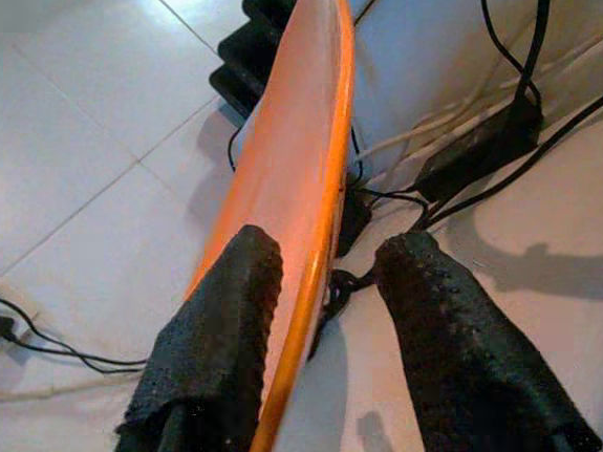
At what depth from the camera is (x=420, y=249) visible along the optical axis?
0.089m

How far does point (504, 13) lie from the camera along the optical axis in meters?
0.331

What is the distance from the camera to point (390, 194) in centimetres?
53.8

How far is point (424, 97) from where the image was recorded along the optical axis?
44.2 centimetres

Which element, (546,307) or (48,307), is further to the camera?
(48,307)

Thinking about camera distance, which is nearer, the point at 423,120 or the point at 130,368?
the point at 423,120

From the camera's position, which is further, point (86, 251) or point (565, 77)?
point (86, 251)

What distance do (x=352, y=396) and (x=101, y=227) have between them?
53.6 centimetres

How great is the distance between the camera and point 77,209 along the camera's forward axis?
2.232 ft

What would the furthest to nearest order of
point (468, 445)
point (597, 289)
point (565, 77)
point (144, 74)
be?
point (144, 74) > point (565, 77) > point (597, 289) > point (468, 445)

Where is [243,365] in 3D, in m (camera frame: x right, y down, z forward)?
(-0.009, 0.021, 0.065)

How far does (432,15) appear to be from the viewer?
368 millimetres

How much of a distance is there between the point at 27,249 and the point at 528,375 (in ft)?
2.395

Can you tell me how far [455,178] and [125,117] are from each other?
59.3 centimetres

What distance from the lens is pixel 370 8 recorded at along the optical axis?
399 mm

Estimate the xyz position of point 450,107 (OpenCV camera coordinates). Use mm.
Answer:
(155, -123, 430)

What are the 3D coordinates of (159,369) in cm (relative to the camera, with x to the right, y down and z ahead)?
(-2.1, 2.2, 6.4)

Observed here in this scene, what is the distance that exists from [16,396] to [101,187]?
0.328 m

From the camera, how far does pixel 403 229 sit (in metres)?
0.473

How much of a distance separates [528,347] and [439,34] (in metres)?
0.381

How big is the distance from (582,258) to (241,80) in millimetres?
576

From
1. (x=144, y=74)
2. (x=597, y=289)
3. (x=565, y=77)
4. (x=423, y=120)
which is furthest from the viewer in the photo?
(x=144, y=74)

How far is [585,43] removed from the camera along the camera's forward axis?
0.322 meters
